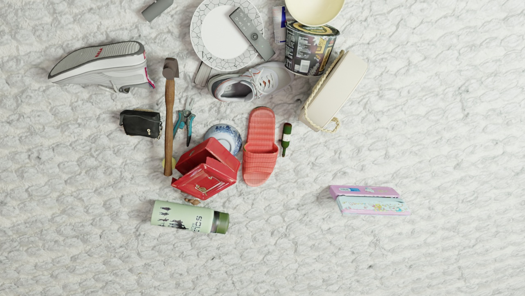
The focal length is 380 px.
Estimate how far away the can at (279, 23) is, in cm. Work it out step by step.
Opposite edges: (278, 6), (280, 45)
True size across the view ≈ 9.9 cm
Size in the image = √((280 - 278)² + (45 - 6)²) = 39 px
Depth = focal length × true size / size in the image = 380 × 9.9 / 39 = 96.5 cm
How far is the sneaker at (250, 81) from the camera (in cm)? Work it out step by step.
Opposite edges: (211, 94), (292, 73)
True size across the view ≈ 21.6 cm
Size in the image = √((292 - 211)² + (94 - 73)²) = 84 px
Depth = focal length × true size / size in the image = 380 × 21.6 / 84 = 97.7 cm
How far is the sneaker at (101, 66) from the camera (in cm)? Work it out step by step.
Opposite edges: (48, 79), (146, 64)
True size across the view ≈ 25.2 cm
Size in the image = √((146 - 48)² + (79 - 64)²) = 99 px
Depth = focal length × true size / size in the image = 380 × 25.2 / 99 = 96.7 cm
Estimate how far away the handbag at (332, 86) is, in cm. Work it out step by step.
Opposite edges: (357, 55), (307, 126)
True size across the view ≈ 22.0 cm
Size in the image = √((357 - 307)² + (126 - 55)²) = 87 px
Depth = focal length × true size / size in the image = 380 × 22.0 / 87 = 96.1 cm
